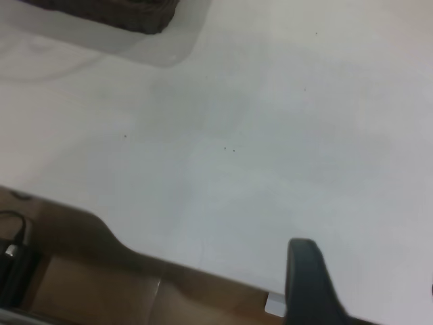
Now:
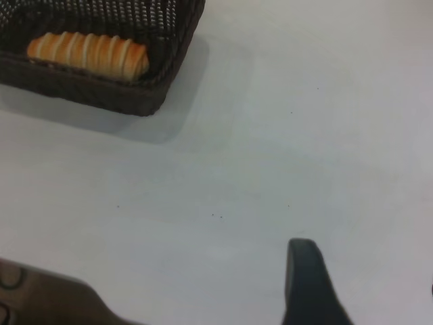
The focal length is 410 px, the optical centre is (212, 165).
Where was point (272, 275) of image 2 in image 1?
[283, 211]
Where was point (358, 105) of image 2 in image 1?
[391, 26]
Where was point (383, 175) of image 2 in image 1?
[410, 107]
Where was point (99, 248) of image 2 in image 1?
[107, 178]
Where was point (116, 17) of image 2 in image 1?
out of view
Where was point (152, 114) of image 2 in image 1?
[160, 31]
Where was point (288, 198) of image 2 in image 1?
[305, 130]
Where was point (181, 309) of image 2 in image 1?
[190, 241]
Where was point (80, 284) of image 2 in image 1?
[89, 214]
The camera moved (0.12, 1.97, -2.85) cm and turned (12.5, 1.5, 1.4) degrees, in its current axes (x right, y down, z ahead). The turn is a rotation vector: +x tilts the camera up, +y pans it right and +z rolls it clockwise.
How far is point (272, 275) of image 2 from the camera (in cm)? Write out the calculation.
In image 1: (283, 211)
Lens distortion: small
Corrected for the turn = (283, 211) rotated by (-12.5, -1.5, -1.4) degrees = (277, 303)
Parallax in y = 303 - 275 = 28 px
Pixels from centre = 303 - 165 = 138 px
Depth = (focal length · move down - pixels from centre · move ahead) / parallax = (410 · 1.97 - 138 · (-2.85)) / 28 = (807.7 - (-393.3)) / 28 = 1201 / 28 = 42.9 cm
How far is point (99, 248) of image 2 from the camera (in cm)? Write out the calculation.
In image 1: (107, 178)
Lens distortion: small
Corrected for the turn = (107, 178) rotated by (-12.5, -1.5, -1.4) degrees = (93, 273)
Parallax in y = 273 - 248 = 25 px
Pixels from centre = 273 - 165 = 108 px
Depth = (focal length · move down - pixels from centre · move ahead) / parallax = (410 · 1.97 - 108 · (-2.85)) / 25 = (807.7 - (-307.8)) / 25 = 1115.5 / 25 = 44.6 cm
